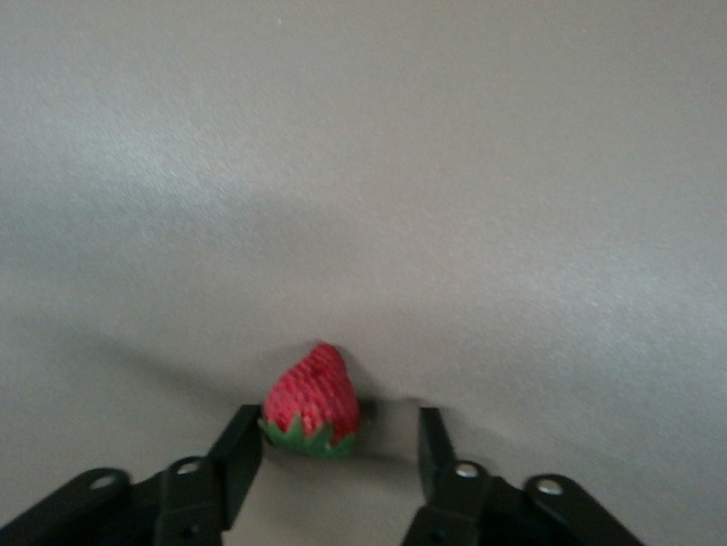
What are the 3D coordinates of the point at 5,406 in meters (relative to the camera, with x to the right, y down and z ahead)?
(-0.134, 0.048, 0.162)

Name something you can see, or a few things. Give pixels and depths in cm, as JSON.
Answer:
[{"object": "small red strawberry", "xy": [312, 398], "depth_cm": 13.2}]

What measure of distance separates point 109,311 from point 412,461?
12.2cm

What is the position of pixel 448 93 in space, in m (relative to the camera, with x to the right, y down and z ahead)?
(0.028, -0.064, 0.152)

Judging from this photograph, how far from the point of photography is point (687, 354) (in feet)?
0.49

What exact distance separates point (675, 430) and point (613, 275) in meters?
0.06

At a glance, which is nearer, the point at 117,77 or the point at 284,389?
the point at 284,389

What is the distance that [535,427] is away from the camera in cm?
15.3

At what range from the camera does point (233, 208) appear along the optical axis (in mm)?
156

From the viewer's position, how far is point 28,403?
161mm

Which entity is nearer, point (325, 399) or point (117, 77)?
point (325, 399)

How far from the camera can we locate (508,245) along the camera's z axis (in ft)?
0.50

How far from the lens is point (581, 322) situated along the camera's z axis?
15.2cm

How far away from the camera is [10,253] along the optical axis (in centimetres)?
16.1

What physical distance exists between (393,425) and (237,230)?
3.48 inches

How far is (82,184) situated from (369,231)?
106 millimetres

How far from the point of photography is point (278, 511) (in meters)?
0.16
